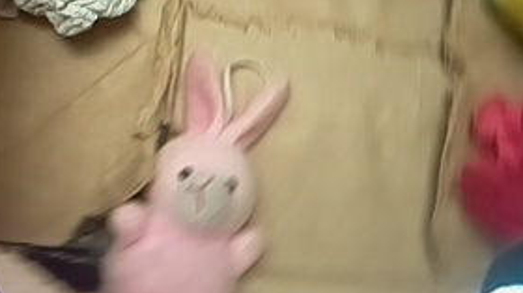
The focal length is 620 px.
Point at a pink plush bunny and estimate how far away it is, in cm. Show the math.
Location: (180, 249)
Edges: (147, 188), (262, 246)
Size in the image = sqrt((262 - 147)^2 + (246 - 188)^2) = 129 px
Physical size: about 4.5 cm
Depth = focal length * physical size / size in the image = 620 * 4.5 / 129 = 21.6 cm
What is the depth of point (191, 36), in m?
0.23
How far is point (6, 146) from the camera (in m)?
0.22
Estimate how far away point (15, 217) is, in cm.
21.9
